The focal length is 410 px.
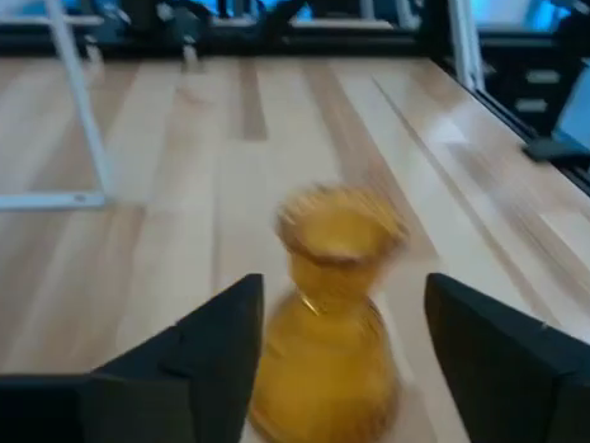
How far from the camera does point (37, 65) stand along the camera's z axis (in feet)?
1.608

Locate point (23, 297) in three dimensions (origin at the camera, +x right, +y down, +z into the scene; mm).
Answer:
(-144, 40, 222)

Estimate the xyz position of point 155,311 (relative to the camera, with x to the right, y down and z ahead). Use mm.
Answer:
(-73, 47, 217)

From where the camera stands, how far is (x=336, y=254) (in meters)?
0.126

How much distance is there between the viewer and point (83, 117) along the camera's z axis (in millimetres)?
254

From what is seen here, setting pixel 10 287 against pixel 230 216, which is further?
pixel 230 216

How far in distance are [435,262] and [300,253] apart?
0.503ft

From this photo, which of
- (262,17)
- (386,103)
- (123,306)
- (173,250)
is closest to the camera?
(123,306)

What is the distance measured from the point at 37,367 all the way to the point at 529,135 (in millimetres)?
431

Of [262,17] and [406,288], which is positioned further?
[262,17]

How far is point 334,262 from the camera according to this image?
0.410 ft

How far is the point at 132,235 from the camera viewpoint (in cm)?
26.4

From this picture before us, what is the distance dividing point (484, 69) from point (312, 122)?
0.346m

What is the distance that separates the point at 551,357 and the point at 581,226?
0.278 meters

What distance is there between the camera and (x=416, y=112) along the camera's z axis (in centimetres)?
42.6

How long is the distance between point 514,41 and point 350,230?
0.591 metres

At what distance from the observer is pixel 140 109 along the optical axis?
40.6 cm

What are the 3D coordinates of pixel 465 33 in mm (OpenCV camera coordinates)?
(208, -230, 494)

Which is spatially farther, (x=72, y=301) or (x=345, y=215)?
(x=72, y=301)

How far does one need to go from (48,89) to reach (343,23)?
15.72 inches

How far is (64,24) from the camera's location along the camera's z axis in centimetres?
22.8

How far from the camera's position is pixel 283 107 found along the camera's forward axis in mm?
426

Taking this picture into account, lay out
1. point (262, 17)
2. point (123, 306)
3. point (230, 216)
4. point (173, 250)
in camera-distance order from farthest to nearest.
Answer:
point (262, 17) → point (230, 216) → point (173, 250) → point (123, 306)
